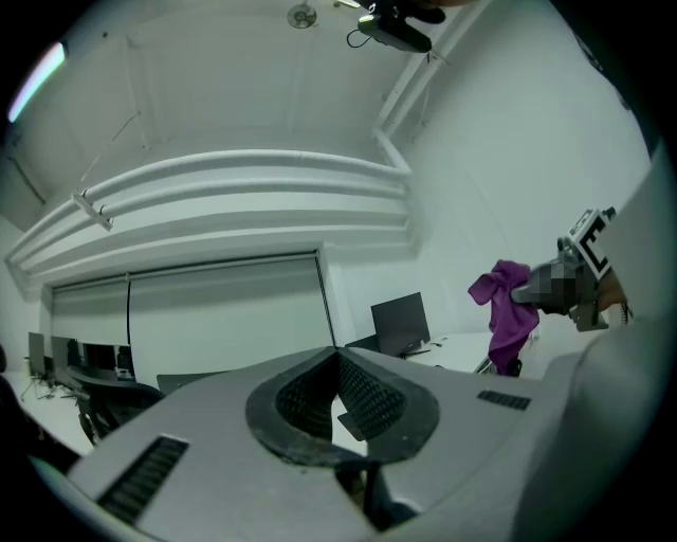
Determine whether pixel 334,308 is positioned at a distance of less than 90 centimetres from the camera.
no
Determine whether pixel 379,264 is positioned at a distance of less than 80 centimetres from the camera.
no
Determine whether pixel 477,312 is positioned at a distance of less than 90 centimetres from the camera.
no
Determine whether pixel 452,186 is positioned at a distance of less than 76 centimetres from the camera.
no
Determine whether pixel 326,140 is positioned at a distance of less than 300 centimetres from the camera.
yes
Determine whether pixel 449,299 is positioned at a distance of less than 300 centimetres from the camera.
yes
